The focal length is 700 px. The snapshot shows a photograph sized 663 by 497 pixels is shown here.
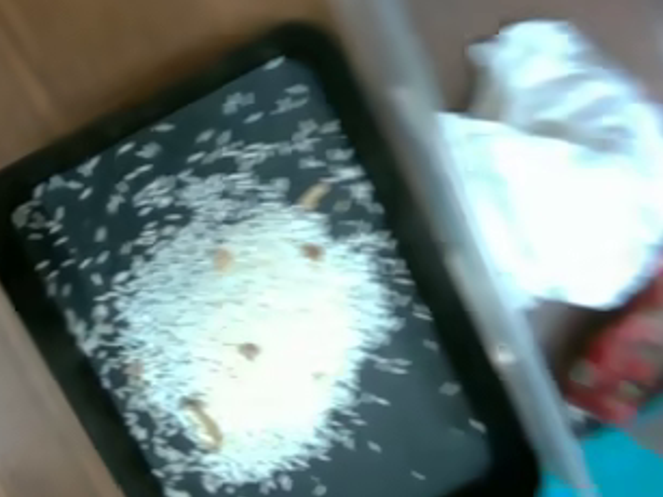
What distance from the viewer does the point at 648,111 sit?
38.4 centimetres

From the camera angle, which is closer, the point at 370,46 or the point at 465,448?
the point at 370,46

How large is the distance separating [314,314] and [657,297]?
174mm

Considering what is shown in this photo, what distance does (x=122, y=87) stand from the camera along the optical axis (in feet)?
1.114

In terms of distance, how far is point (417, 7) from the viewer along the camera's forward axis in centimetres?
36.9

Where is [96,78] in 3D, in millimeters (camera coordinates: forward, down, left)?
(336, -84, 116)

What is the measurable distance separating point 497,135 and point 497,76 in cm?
5.6

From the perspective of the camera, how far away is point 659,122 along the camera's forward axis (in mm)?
399

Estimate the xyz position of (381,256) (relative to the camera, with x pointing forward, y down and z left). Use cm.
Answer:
(37.4, 0.4, -2.4)

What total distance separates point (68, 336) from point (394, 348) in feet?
0.561

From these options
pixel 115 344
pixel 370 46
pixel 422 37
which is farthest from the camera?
pixel 422 37

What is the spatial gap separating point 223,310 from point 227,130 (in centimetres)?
9.0

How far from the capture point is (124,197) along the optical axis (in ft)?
1.118

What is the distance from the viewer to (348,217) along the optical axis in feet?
1.206

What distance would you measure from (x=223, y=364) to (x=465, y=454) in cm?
14.5

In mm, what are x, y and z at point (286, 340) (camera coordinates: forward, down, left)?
(364, 48, 25)

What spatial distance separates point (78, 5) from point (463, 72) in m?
0.195

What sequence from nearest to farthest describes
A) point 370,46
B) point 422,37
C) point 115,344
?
point 370,46 < point 115,344 < point 422,37

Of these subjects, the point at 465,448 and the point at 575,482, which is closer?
the point at 575,482

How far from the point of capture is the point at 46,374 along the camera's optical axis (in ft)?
1.126

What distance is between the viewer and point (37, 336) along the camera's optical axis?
1.100 ft

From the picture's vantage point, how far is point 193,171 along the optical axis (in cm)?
34.7

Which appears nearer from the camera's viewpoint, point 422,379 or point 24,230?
point 24,230
